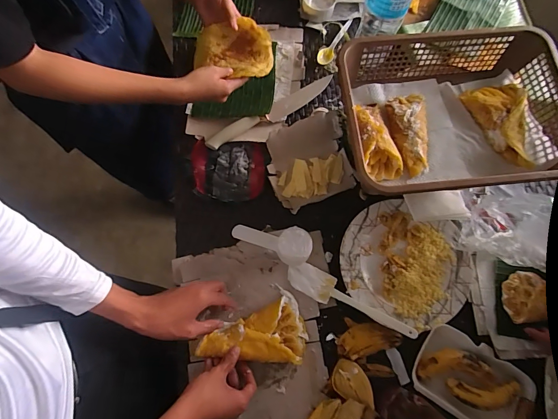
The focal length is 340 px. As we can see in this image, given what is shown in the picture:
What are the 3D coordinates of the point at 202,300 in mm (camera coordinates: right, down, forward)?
(-111, 131, 493)

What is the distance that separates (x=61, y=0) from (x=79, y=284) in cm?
37.0

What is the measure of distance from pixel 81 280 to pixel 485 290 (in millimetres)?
636

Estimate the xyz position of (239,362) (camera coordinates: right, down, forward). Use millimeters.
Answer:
(-65, 250, 556)

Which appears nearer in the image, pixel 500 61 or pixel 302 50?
pixel 500 61

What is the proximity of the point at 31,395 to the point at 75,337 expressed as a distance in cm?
8.5

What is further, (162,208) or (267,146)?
(162,208)

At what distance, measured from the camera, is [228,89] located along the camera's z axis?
58.8 centimetres

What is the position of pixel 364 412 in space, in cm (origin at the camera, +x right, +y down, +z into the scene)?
(13.4, 31.6, 53.0)

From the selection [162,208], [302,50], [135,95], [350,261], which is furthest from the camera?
[162,208]

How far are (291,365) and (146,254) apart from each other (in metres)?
0.966

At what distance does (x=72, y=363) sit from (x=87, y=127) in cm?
45.5

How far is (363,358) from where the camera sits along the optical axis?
56.8 cm

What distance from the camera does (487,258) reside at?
620mm

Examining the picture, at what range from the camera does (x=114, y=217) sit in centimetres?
138.2

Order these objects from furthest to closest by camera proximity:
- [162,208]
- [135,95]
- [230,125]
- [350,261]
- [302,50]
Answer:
[162,208] → [302,50] → [230,125] → [350,261] → [135,95]

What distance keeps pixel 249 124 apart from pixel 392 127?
26.8 cm

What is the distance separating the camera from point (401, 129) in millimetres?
574

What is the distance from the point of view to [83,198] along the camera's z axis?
139.0 centimetres

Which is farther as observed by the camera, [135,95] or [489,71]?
[489,71]

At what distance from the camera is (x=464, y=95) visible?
1.949 feet

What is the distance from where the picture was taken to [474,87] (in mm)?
622

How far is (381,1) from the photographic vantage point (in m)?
0.577
